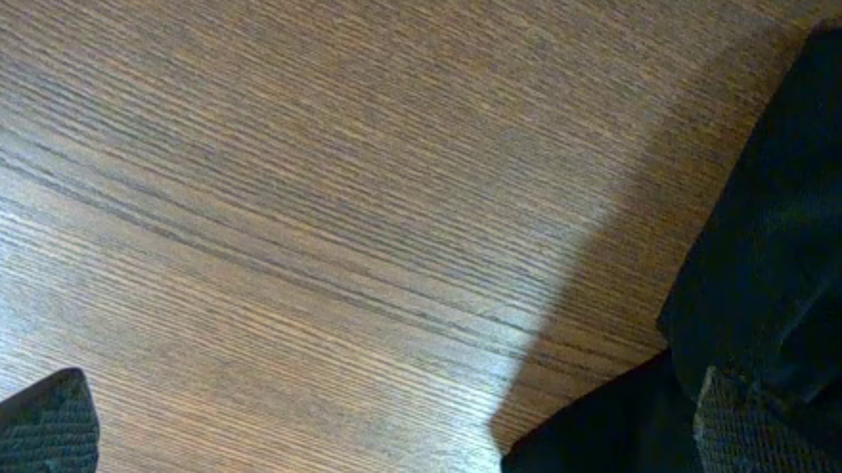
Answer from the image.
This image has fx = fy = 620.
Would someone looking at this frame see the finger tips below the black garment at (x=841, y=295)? Yes.
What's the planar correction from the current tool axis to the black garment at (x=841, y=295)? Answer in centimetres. You'd move 14.9 cm to the right and 5.5 cm down.
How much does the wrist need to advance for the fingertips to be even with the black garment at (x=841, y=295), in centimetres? Around 9.9 cm forward.
